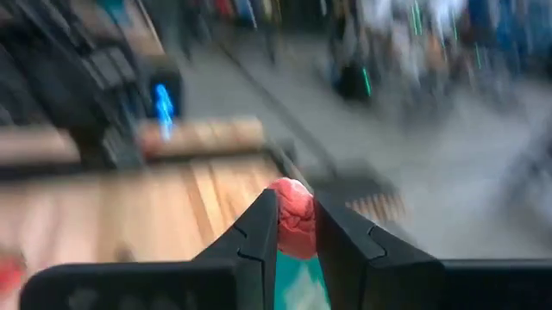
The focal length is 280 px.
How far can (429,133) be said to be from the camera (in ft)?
10.735

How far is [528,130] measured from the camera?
3766 mm

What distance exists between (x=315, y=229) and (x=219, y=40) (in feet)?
16.239

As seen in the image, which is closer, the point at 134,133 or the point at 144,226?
the point at 144,226

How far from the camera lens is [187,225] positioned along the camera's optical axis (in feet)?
1.575

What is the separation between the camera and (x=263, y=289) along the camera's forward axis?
0.055 m

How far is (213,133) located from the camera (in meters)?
0.747

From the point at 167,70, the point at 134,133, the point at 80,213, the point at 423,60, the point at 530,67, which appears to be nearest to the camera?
the point at 80,213

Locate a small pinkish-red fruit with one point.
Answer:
(295, 228)

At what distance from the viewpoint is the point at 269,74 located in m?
4.029

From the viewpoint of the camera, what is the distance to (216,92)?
10.433 ft

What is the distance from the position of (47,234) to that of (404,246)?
52.1 cm

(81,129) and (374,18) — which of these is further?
(374,18)

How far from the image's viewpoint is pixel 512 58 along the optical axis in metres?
3.972

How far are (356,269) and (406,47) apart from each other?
11.571 feet

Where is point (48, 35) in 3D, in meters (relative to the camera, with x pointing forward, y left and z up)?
(0.299, 0.242, 0.126)

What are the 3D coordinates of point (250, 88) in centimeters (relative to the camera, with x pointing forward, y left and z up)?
(347.0, 29.4, 80.0)

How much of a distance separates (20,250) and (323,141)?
7.978ft
